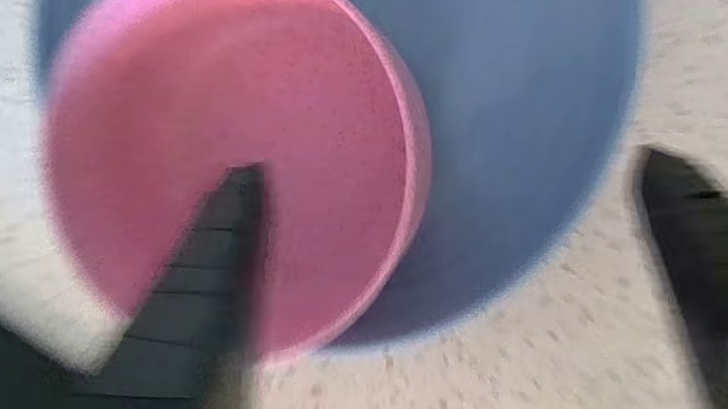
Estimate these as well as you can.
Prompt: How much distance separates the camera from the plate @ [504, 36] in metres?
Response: That's 0.217 metres.

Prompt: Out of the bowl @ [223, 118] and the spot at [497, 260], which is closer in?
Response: The spot at [497, 260] is closest.

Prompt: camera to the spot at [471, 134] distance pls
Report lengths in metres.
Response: Maybe 0.222 metres.

